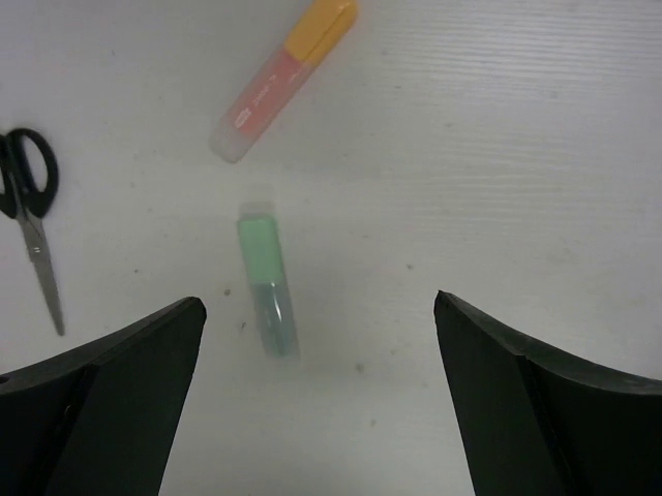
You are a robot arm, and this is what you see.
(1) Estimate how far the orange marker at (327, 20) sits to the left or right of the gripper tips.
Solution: right 0.3 centimetres
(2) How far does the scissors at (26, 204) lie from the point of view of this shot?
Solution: approximately 30.0 centimetres
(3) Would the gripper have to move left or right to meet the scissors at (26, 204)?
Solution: left
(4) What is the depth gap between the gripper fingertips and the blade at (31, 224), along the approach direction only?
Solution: approximately 13.2 centimetres
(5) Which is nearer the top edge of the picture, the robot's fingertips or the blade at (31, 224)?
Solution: the blade at (31, 224)
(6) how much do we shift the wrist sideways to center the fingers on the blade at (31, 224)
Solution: left 22.3 centimetres
